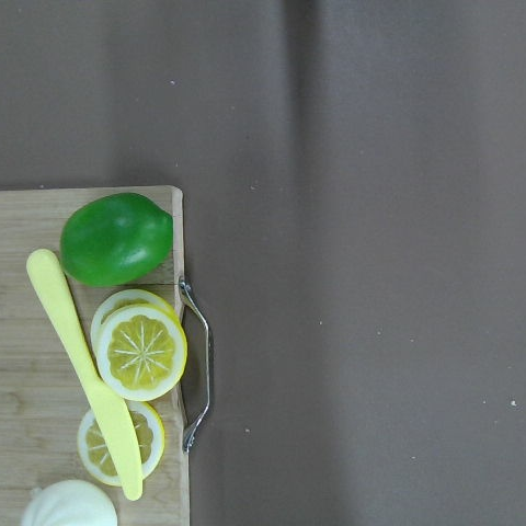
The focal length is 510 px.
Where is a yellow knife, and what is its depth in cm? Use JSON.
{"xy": [45, 273], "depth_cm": 32.8}
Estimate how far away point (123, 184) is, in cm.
34.9
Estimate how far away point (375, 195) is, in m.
0.336
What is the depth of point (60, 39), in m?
0.353
